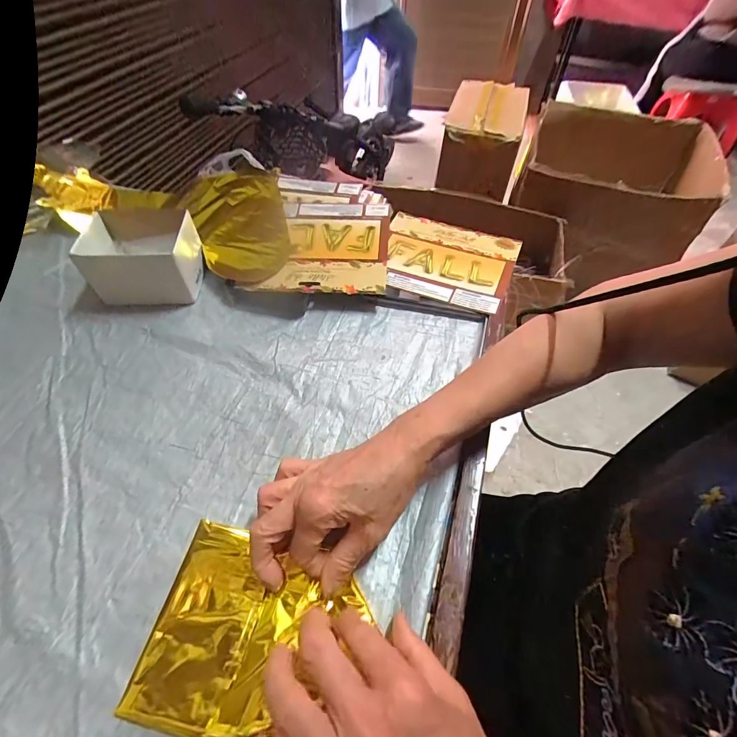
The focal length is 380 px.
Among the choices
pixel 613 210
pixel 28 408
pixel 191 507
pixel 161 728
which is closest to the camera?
pixel 161 728

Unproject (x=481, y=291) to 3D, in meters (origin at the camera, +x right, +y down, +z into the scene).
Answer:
(0.145, -0.099, 0.489)

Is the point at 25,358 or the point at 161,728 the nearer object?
the point at 161,728

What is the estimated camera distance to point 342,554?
287mm

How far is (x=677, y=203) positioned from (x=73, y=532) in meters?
1.479

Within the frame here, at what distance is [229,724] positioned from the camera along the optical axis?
0.814ft

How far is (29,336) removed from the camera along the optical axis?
0.466 metres

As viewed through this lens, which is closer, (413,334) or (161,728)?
(161,728)

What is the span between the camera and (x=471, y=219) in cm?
117.0

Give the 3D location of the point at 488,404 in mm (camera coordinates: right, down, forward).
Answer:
(96, 29, 304)

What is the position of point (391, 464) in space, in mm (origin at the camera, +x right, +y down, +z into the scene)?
(17, 71, 280)

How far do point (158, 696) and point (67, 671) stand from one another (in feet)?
0.237

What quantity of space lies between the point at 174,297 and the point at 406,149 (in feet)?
6.102

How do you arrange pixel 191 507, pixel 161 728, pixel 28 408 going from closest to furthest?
pixel 161 728, pixel 191 507, pixel 28 408

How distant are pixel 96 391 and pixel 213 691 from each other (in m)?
0.315

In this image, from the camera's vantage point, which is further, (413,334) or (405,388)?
(413,334)

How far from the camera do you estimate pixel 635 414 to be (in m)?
1.158

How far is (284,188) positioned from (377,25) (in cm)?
204.0

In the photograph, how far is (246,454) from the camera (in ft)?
1.230

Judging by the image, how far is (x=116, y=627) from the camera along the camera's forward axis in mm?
288

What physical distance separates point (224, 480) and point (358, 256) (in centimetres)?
31.3

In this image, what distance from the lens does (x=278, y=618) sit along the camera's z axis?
0.953ft

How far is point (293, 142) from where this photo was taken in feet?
3.320
